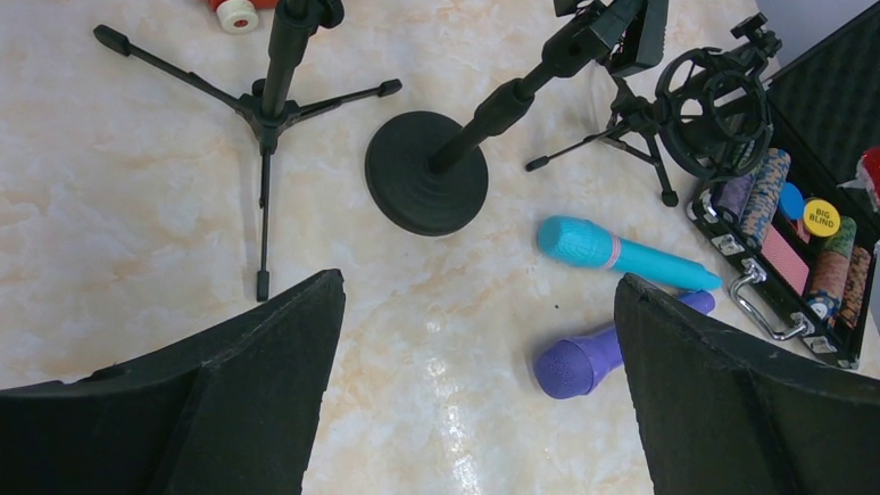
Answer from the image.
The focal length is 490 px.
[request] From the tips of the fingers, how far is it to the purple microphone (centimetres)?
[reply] About 27.7 centimeters.
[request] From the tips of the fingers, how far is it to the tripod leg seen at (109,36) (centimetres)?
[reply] About 33.8 centimeters.
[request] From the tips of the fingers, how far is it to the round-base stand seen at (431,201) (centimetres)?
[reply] About 26.2 centimeters.
